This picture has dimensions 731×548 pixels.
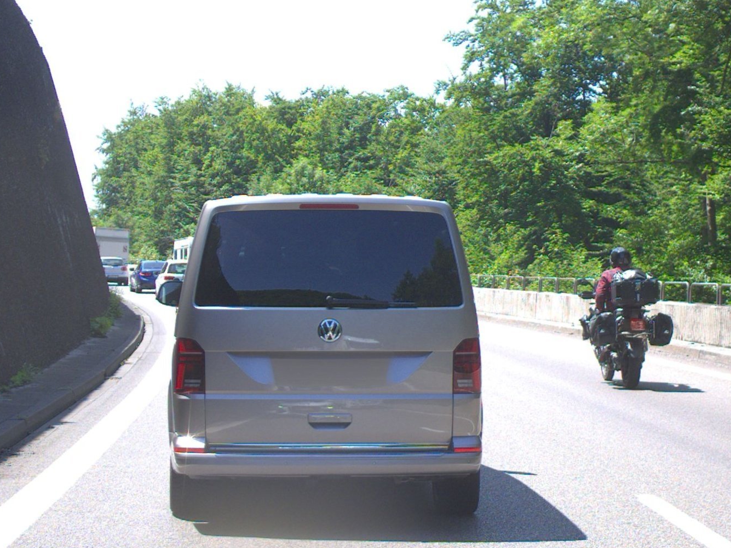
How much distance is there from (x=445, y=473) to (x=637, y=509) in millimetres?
2372

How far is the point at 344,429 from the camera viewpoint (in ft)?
33.6

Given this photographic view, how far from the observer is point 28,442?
617 inches

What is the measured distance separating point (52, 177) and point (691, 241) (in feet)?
93.3

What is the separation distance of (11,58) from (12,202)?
5.49 meters

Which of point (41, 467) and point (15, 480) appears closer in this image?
point (15, 480)

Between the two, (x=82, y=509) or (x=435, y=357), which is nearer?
(x=435, y=357)

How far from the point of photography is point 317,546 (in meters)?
10.3

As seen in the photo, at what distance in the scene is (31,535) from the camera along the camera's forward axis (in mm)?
10605

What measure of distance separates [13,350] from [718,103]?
33741mm

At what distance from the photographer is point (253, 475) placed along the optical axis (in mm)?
10196

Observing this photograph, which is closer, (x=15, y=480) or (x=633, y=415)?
(x=15, y=480)

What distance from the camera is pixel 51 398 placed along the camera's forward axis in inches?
764

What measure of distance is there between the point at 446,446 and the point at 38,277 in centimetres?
1485

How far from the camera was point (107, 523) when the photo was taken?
11154 mm

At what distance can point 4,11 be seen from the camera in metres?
29.7

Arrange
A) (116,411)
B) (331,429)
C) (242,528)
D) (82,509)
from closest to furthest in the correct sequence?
(331,429), (242,528), (82,509), (116,411)

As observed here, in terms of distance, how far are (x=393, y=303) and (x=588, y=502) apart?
2817 millimetres

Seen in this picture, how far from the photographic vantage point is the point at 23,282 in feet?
74.8

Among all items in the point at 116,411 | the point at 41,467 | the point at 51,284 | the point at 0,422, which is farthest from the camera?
the point at 51,284

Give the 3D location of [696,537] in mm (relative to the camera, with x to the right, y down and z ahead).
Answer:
(1910, 1508, 10802)

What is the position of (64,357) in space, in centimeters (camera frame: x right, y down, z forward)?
(-397, 109, 2473)

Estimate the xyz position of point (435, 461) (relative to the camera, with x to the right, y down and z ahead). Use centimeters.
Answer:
(38, 103, 1031)
